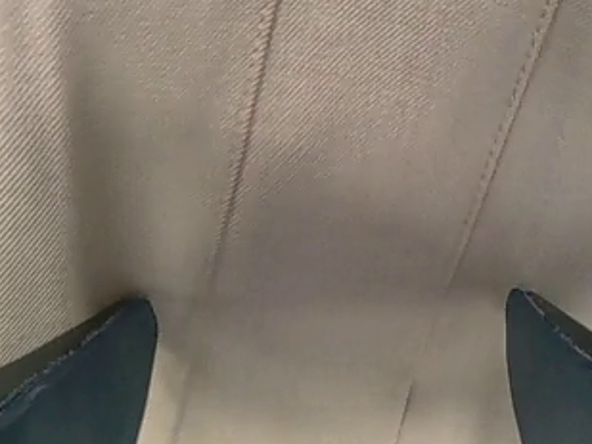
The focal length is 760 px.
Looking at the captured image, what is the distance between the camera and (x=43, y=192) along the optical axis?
138 mm

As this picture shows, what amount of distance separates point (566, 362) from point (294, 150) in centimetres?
5.9

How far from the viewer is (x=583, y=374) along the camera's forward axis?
97 mm

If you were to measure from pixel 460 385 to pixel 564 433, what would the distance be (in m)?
0.062

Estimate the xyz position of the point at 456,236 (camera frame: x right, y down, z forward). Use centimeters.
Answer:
(3.1, 0.3, 14.6)

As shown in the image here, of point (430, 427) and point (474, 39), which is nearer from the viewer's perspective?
point (474, 39)

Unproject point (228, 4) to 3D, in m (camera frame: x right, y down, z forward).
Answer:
(-0.011, -0.036, 0.126)

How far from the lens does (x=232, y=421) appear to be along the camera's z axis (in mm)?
177

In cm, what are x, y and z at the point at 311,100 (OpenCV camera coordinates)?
(0.3, -2.1, 13.1)

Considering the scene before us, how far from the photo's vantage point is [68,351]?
11.5 cm

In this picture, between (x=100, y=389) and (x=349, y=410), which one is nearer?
(x=100, y=389)

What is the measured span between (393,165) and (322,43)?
26 mm

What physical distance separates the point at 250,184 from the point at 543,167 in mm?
54

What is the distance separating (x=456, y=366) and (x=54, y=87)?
100 millimetres

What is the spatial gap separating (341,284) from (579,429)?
0.206 feet

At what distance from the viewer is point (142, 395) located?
0.472ft

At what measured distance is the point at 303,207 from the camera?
14.2 centimetres

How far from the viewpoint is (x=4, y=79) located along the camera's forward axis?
127 millimetres

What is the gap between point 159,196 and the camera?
0.474 ft

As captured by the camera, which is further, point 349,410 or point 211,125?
point 349,410

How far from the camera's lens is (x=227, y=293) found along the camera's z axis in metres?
0.156
